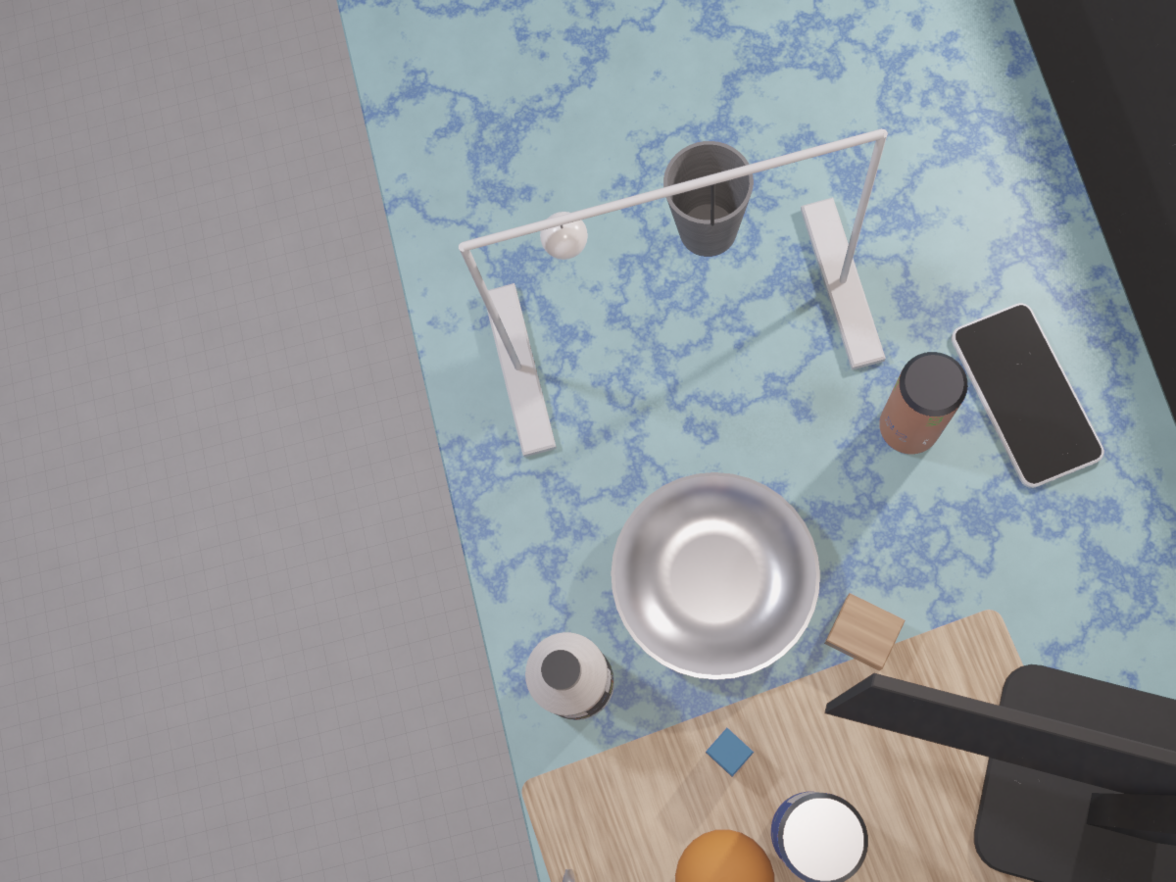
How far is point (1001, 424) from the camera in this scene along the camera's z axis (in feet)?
3.822

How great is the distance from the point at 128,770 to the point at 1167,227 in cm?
156.7

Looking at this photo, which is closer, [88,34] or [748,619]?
[748,619]

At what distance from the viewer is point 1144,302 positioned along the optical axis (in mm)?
1436

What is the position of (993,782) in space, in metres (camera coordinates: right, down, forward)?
(0.329, 0.277, 1.092)

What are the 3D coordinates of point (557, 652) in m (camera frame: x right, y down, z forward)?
(-0.024, 0.161, 1.026)

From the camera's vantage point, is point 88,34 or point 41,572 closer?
point 41,572

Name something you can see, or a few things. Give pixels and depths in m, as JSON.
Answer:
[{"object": "bowl", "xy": [715, 575], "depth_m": 1.159}, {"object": "block", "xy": [864, 631], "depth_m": 1.115}]

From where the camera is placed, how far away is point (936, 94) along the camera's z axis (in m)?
1.254

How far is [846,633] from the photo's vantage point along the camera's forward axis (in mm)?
1116

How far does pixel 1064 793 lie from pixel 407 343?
1291 millimetres

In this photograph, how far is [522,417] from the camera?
1.200 m

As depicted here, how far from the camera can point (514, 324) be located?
48.10 inches

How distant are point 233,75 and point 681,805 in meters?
1.595

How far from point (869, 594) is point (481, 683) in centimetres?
93.3

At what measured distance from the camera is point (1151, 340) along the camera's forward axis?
4.729 ft

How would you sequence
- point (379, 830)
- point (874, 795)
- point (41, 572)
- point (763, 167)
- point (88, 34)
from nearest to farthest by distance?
1. point (763, 167)
2. point (874, 795)
3. point (379, 830)
4. point (41, 572)
5. point (88, 34)

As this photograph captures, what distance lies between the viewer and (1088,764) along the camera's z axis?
860mm
